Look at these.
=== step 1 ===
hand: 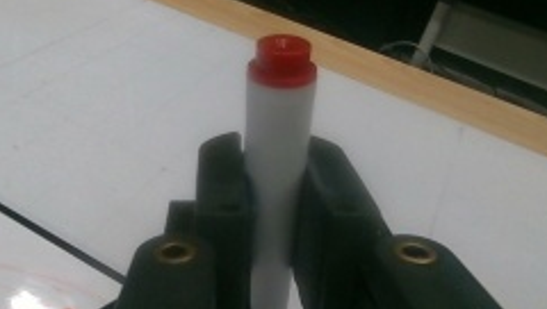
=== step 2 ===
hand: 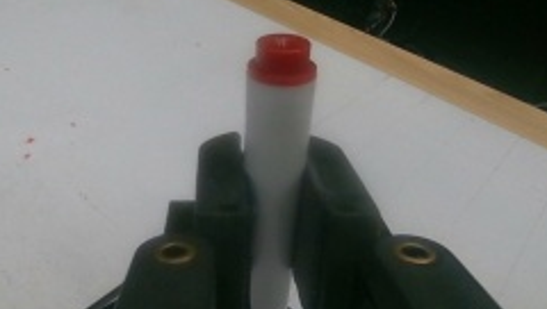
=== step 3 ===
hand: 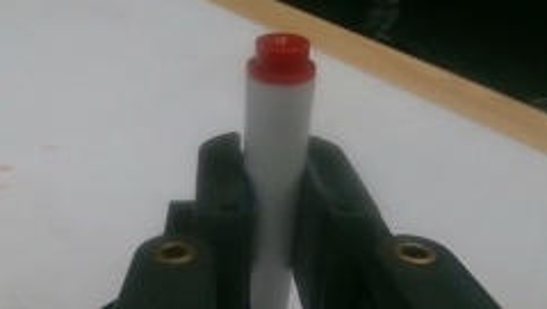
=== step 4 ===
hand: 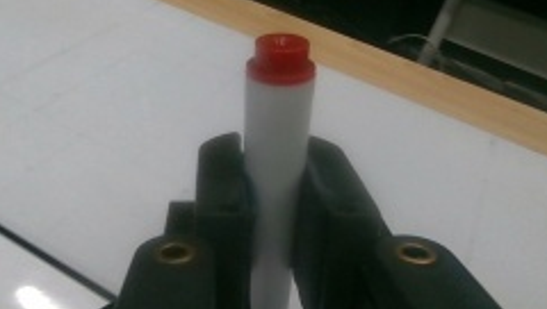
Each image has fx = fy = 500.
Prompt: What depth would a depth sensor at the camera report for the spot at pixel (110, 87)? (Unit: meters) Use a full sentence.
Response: From the viewpoint of this photo, the spot at pixel (110, 87) is 0.265m away.

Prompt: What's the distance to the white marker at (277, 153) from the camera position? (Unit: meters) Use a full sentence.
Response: Measured from the camera, the white marker at (277, 153) is 0.086m away.

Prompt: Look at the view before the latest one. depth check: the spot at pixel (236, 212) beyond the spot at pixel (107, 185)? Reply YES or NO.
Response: NO

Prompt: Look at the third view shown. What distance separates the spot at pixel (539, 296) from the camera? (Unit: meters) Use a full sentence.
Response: The spot at pixel (539, 296) lies at roughly 0.214m from the camera.

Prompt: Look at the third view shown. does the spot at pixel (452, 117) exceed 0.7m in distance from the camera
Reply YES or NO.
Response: NO

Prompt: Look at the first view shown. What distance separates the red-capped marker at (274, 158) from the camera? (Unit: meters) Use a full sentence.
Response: The red-capped marker at (274, 158) is at a depth of 0.086m.

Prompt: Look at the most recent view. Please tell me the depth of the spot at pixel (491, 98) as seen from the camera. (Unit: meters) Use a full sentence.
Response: The spot at pixel (491, 98) appears at a camera distance of 0.384m.

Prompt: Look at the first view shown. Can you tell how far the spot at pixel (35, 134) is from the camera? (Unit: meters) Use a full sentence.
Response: The z-distance from the camera to the spot at pixel (35, 134) is 0.229m.

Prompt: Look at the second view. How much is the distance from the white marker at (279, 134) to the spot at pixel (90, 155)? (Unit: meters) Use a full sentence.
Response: Measured point to point, the white marker at (279, 134) and the spot at pixel (90, 155) are 0.170m apart.

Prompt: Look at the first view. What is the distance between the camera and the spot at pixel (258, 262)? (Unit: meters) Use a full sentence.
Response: The distance between the lens and the spot at pixel (258, 262) is 0.094m.

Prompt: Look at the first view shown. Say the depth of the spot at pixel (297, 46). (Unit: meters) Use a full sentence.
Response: In camera coordinates, the spot at pixel (297, 46) has a depth of 0.082m.

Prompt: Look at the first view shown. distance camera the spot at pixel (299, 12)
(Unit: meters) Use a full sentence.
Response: As far as I can tell, the spot at pixel (299, 12) is 1.840m from the camera.

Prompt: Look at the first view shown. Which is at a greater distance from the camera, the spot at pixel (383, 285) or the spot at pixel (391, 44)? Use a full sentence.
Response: Looking at the spot at pixel (383, 285) and the spot at pixel (391, 44), the one further back is the spot at pixel (391, 44).

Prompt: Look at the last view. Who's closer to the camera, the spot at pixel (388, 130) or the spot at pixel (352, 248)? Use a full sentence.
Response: Between the spot at pixel (388, 130) and the spot at pixel (352, 248), the one closer to the camera is the spot at pixel (352, 248).

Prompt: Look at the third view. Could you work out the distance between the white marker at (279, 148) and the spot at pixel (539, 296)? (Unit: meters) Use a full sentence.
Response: The estimated distance from the spot at pixel (539, 296) to the white marker at (279, 148) is 0.178m.

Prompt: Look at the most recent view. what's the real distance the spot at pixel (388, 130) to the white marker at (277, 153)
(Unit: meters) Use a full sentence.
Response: The vector from the spot at pixel (388, 130) to the white marker at (277, 153) has a length of 0.214m.

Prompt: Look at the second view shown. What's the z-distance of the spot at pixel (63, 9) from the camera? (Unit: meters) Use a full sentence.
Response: The scene depth at the spot at pixel (63, 9) is 0.347m.

